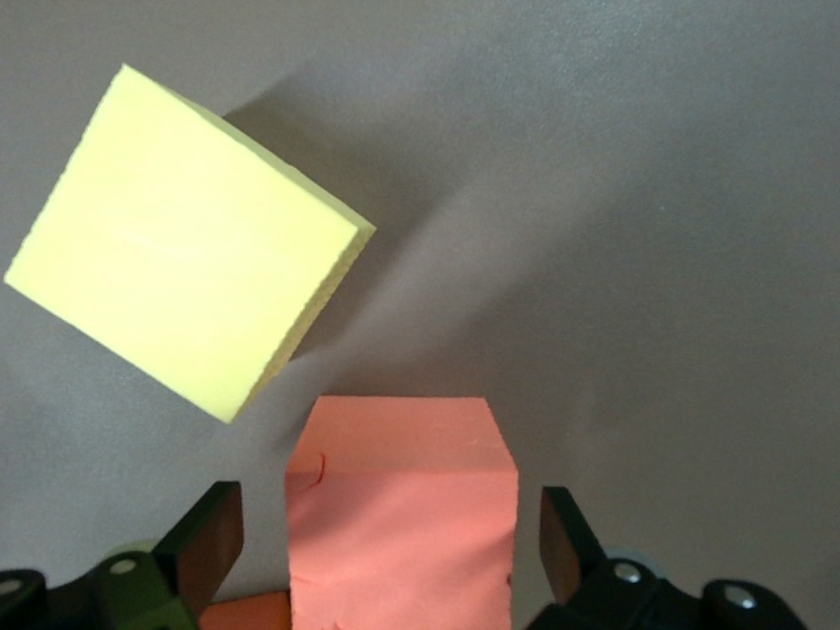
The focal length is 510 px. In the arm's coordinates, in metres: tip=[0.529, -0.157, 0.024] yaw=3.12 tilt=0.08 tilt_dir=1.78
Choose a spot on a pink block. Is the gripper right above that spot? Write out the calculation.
Pink block: pixel (400, 484)
Spot straight below the gripper: (392, 512)
Offset right in the picture ≈ 0.005 m
Offset up in the picture ≈ 0.023 m
Picture right, in the arm's axes = (cos(yaw), sin(yaw)) = (cos(3.12), sin(3.12)) = (-1.000, 0.022)
Picture up, in the arm's axes = (-sin(yaw), cos(yaw)) = (-0.022, -1.000)
Move = offset right × picture right + offset up × picture up = 0.005 × (-1.000, 0.022) + 0.023 × (-0.022, -1.000) = (-0.006, -0.023) m
Target = tip + move = (0.529, -0.157) + (-0.006, -0.023) = (0.523, -0.180) m
Distance to move = √((-0.006)² + (-0.023)²) = 0.024 m
Lined up (within 0.02 m)? 0.024 ≥ 0.02, so no
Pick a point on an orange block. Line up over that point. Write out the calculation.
Orange block: pixel (264, 610)
Spot straight below the gripper: (392, 512)
Offset right in the picture ≈ -0.053 m
Offset up in the picture ≈ -0.056 m
Picture right, in the arm's axes = (cos(yaw), sin(yaw)) = (cos(3.12), sin(3.12)) = (-1.000, 0.022)
Picture up, in the arm's axes = (-sin(yaw), cos(yaw)) = (-0.022, -1.000)
Move = offset right × picture right + offset up × picture up = -0.053 × (-1.000, 0.022) + (-0.056) × (-0.022, -1.000) = (0.054, 0.055) m
Target = tip + move = (0.529, -0.157) + (0.054, 0.055) = (0.583, -0.102) m
Distance to move = √(0.054² + 0.055²) = 0.077 m
Lined up before the move (within 0.02 m)? 0.077 ≥ 0.02, so no
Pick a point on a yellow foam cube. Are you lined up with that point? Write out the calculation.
Yellow foam cube: pixel (179, 243)
Spot straight below the gripper: (392, 512)
Offset right in the picture ≈ -0.047 m
Offset up in the picture ≈ 0.088 m
Picture right, in the arm's axes = (cos(yaw), sin(yaw)) = (cos(3.12), sin(3.12)) = (-1.000, 0.022)
Picture up, in the arm's axes = (-sin(yaw), cos(yaw)) = (-0.022, -1.000)
Move = offset right × picture right + offset up × picture up = -0.047 × (-1.000, 0.022) + 0.088 × (-0.022, -1.000) = (0.045, -0.089) m
Target = tip + move = (0.529, -0.157) + (0.045, -0.089) = (0.574, -0.246) m
Distance to move = √(0.045² + (-0.089)²) = 0.100 m
Lined up (within 0.02 m)? 0.100 ≥ 0.02, so no
